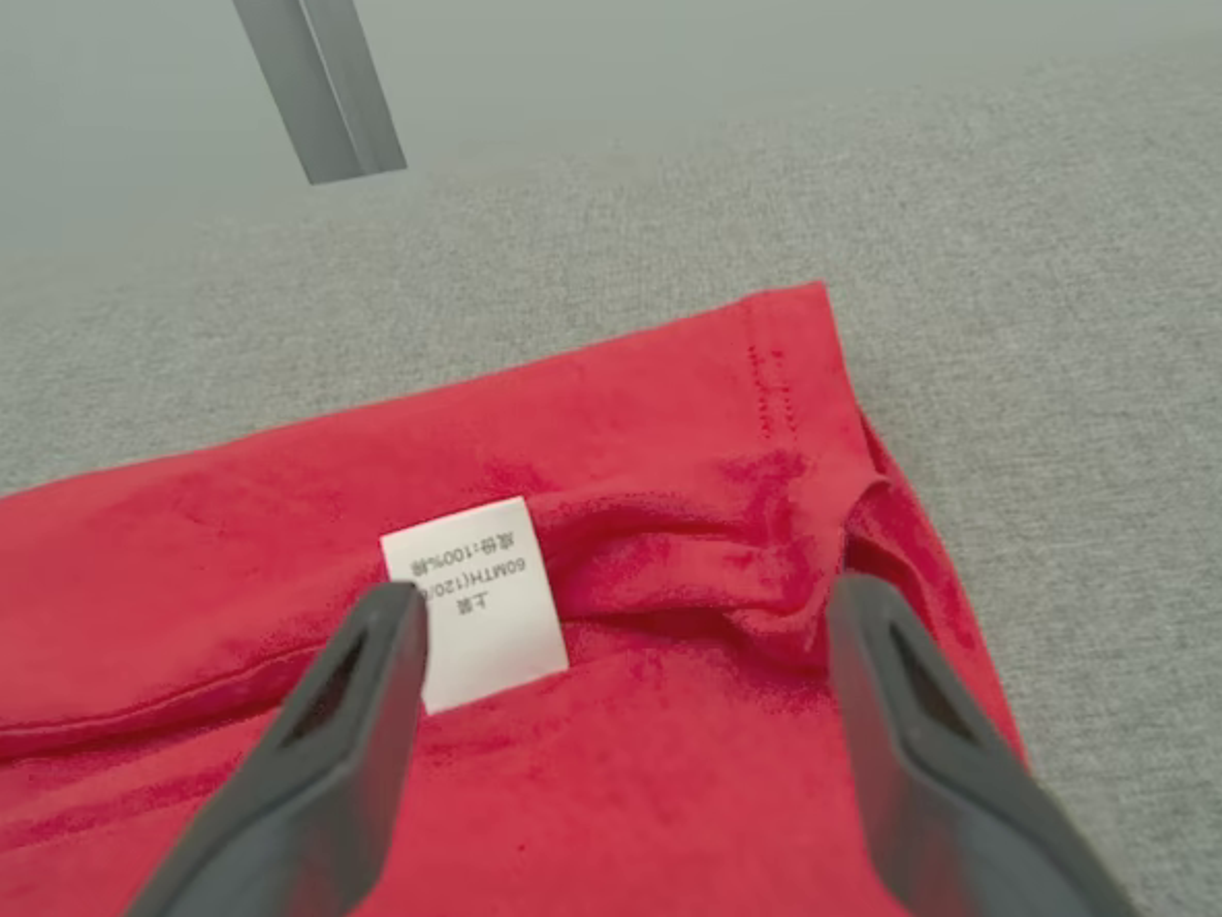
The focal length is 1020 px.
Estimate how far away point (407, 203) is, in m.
0.364
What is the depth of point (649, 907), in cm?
15.3
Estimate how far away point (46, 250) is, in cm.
39.5
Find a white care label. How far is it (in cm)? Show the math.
Pixel: (467, 556)
Edges: (451, 514), (499, 691)
Apparent span = sqrt((499 - 451)^2 + (691 - 514)^2) = 183 px
Physical span: about 3.2 cm
Distance = focal length * physical span / apparent span = 1020 * 3.2 / 183 = 17.8 cm
